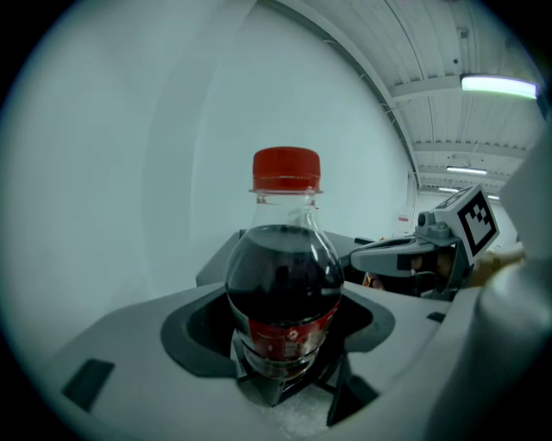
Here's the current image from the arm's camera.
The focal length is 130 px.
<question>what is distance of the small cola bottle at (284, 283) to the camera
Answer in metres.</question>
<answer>0.078 m</answer>
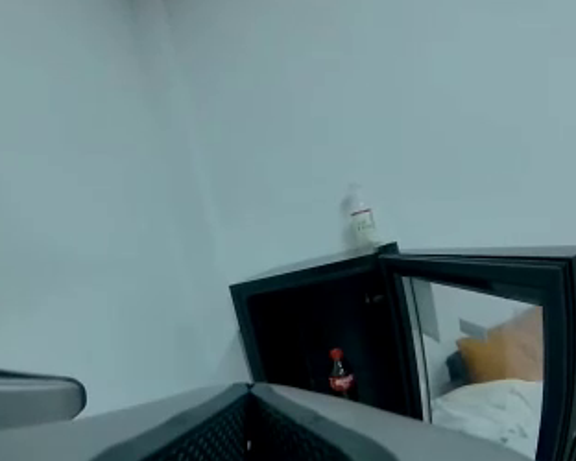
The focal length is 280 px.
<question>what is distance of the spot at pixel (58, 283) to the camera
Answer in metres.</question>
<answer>0.512 m</answer>
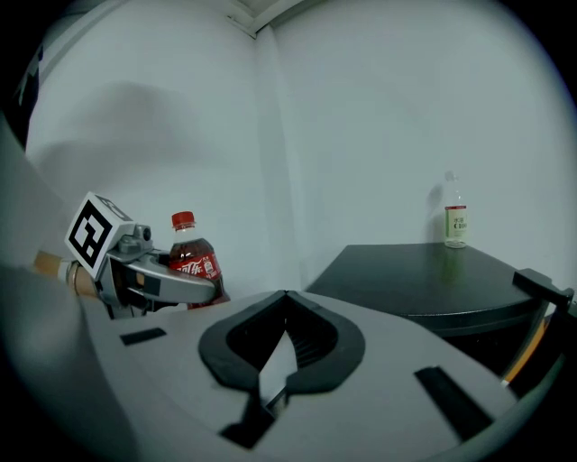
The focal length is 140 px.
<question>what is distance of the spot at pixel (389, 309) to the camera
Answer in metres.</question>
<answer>0.118 m</answer>
